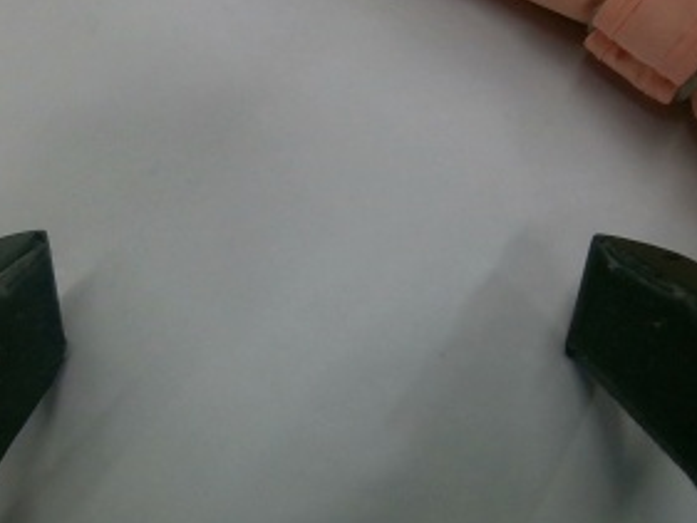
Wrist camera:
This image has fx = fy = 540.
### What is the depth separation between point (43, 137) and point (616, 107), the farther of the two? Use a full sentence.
Point (616, 107) sits deeper in the scene than point (43, 137), by 2.6 centimetres.

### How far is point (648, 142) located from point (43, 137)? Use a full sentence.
As the crow flies, point (648, 142) to point (43, 137) is 13.5 centimetres.

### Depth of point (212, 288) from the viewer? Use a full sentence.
The distance between the lens and point (212, 288) is 10.0 centimetres.

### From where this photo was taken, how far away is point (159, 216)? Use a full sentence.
From where the picture was taken, point (159, 216) is about 10.5 centimetres away.

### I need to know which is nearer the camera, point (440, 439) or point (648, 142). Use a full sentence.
Comparing point (440, 439) and point (648, 142), the smaller distance from the camera belongs to point (440, 439).

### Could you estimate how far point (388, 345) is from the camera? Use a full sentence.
From the lens, point (388, 345) is about 10.1 centimetres away.

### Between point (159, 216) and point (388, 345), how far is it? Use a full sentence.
The direct distance between point (388, 345) and point (159, 216) works out to 5.1 centimetres.

